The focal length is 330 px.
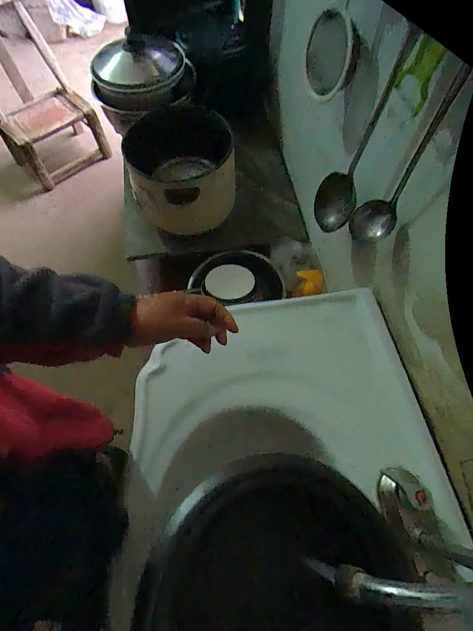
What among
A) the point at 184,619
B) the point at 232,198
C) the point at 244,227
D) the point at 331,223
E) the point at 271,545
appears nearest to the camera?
the point at 184,619

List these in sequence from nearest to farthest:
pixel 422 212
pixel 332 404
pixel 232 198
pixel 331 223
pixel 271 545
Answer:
pixel 271 545 < pixel 422 212 < pixel 332 404 < pixel 331 223 < pixel 232 198

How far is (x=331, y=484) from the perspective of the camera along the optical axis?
367 mm

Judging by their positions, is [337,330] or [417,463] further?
[337,330]

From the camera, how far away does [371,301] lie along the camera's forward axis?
578mm

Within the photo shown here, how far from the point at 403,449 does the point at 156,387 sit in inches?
15.14

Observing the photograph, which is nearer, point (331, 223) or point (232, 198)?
point (331, 223)

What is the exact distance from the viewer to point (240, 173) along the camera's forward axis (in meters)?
1.012

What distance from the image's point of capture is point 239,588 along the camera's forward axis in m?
0.329

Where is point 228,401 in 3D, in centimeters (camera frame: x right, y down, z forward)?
(-1.3, 14.0, 53.8)

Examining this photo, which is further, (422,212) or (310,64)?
(310,64)

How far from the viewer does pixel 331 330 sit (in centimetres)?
56.5

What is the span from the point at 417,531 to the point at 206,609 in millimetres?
284

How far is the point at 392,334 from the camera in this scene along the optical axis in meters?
0.564

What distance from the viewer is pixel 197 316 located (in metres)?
0.400

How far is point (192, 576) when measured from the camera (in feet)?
1.068

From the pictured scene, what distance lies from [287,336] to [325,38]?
0.529 m

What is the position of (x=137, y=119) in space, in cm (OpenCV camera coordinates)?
(-27.5, -54.7, 92.4)

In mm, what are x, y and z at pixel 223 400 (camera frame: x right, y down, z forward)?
(-21, 138, 539)

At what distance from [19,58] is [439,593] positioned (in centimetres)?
284.9

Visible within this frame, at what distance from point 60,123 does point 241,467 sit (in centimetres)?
191.4

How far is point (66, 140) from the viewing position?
1.944 meters
